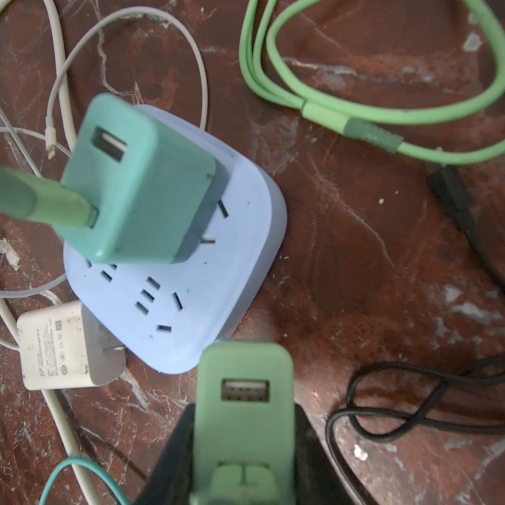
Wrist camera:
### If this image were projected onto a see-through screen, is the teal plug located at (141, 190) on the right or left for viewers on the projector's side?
Left.

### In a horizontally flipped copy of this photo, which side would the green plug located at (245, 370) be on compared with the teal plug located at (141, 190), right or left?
Left.

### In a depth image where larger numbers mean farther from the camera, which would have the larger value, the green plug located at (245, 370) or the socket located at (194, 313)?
The socket.

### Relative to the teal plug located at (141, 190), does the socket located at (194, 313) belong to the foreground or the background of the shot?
The background.

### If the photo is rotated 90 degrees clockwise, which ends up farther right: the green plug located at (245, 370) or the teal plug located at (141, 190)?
The teal plug.

